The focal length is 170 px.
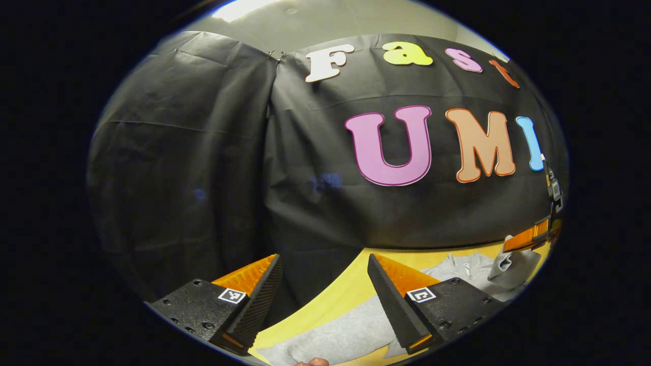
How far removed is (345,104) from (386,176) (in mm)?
370

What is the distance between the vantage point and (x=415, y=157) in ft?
1.634

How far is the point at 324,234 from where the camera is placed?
2.204 feet

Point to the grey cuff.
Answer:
(508, 264)

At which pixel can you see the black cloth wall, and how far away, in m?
[203,178], 0.406 m

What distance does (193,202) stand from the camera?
14.35 inches

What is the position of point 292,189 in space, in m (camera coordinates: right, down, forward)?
(-0.136, 0.021, 0.669)

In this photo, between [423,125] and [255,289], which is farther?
[423,125]

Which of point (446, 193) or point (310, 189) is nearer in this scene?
point (446, 193)

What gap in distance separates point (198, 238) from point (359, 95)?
0.823 m

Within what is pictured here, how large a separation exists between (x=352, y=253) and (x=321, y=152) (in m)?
0.517

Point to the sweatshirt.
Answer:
[341,335]

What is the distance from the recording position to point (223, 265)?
407 millimetres

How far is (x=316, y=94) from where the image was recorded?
631 millimetres

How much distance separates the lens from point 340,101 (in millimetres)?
600

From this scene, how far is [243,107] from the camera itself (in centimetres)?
53.3

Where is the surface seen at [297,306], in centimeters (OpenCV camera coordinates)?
(-15.9, 81.1, 69.4)

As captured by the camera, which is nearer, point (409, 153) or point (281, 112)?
point (409, 153)

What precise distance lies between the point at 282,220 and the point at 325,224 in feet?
0.612

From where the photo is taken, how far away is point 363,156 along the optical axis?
584mm
